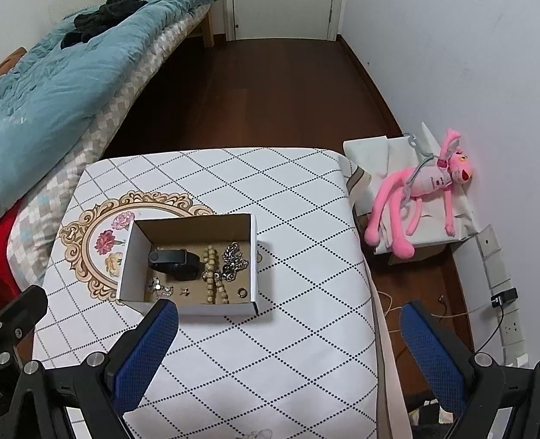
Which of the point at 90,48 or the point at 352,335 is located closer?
the point at 352,335

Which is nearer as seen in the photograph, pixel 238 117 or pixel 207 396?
pixel 207 396

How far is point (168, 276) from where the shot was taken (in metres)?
0.380

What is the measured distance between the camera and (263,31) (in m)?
1.860

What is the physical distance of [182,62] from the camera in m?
1.692

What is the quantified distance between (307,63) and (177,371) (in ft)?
6.179

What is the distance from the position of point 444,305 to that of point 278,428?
770 mm

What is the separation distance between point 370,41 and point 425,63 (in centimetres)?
68.2

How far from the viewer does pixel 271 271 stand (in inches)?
15.15

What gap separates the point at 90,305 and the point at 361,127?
1.315m

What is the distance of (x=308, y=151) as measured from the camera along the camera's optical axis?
20.29 inches

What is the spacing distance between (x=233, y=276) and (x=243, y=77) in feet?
4.922

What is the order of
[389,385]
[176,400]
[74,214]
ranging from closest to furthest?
[176,400] < [389,385] < [74,214]

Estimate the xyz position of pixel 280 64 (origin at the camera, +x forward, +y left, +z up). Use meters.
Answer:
(1.609, -0.054, 1.053)

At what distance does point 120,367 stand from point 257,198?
1.311 ft

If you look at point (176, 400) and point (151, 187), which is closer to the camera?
point (176, 400)

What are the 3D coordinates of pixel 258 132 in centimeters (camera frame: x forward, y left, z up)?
(121.3, 5.5, 40.7)

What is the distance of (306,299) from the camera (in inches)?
14.22

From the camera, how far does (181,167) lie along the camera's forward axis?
498 millimetres

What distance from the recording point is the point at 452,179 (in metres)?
0.666

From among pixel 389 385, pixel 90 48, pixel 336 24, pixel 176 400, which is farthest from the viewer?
pixel 336 24

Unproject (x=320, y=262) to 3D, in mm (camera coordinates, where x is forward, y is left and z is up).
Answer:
(390, -75, -63)

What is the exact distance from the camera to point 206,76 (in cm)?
153.2
